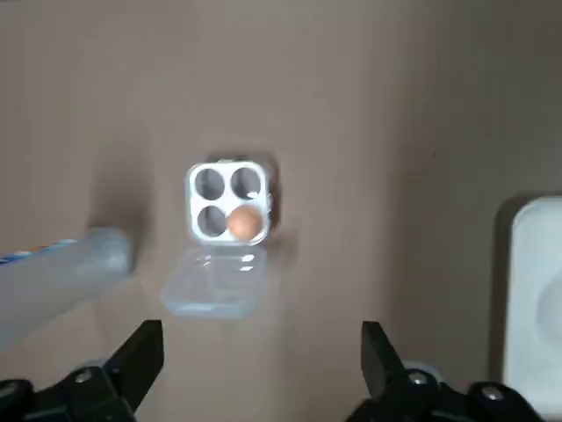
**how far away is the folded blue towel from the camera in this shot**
I don't see any folded blue towel in this image.

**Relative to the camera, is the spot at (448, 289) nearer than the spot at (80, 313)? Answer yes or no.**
Yes.

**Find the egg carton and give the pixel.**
(212, 185)

